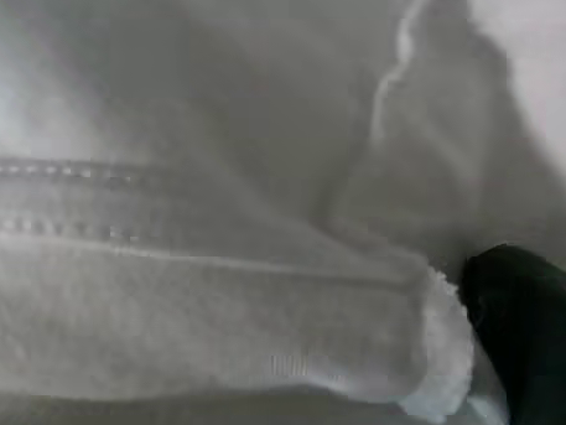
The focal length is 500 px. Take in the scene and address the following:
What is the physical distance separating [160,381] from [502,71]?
89 mm

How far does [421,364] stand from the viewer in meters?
0.06

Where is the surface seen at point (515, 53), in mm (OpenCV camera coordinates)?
(48, -33, 105)

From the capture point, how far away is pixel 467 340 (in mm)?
66

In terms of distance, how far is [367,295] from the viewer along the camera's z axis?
64 millimetres

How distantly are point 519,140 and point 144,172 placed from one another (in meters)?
0.08

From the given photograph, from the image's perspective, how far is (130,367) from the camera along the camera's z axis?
59 millimetres

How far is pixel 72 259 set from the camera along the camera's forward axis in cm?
5.8

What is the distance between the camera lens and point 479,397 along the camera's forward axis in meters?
0.07

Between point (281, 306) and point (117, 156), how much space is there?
0.03 m

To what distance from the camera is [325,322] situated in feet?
0.20

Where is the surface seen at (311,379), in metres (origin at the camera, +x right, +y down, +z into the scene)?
(0.004, 0.021, 0.063)

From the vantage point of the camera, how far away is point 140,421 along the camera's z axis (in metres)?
0.06

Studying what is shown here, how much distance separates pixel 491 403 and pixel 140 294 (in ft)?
0.17

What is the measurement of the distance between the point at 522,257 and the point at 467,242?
13 mm

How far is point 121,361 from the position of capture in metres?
0.06

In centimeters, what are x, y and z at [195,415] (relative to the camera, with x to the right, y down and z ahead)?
(-1.1, 2.6, 6.2)
